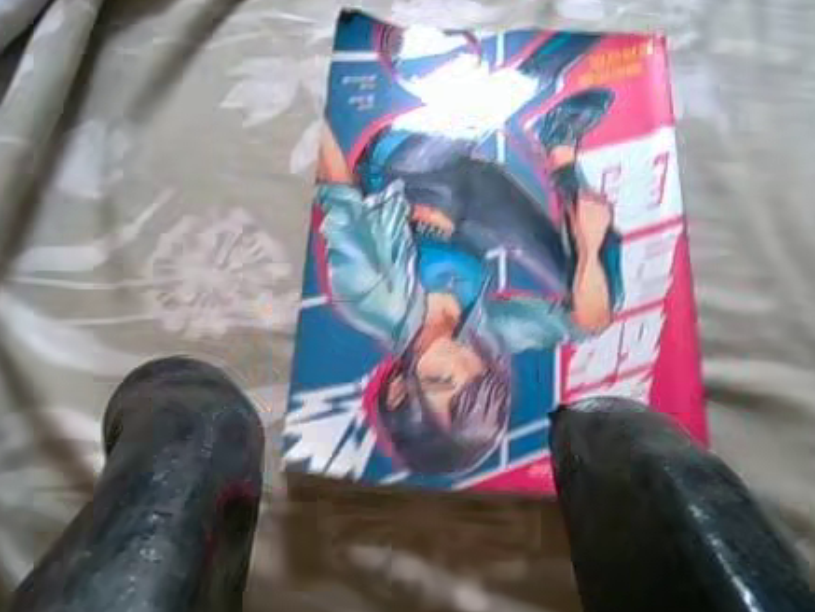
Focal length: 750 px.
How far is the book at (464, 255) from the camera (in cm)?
25.7
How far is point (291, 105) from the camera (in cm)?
28.5
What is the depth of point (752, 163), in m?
0.278
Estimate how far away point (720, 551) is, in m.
0.063
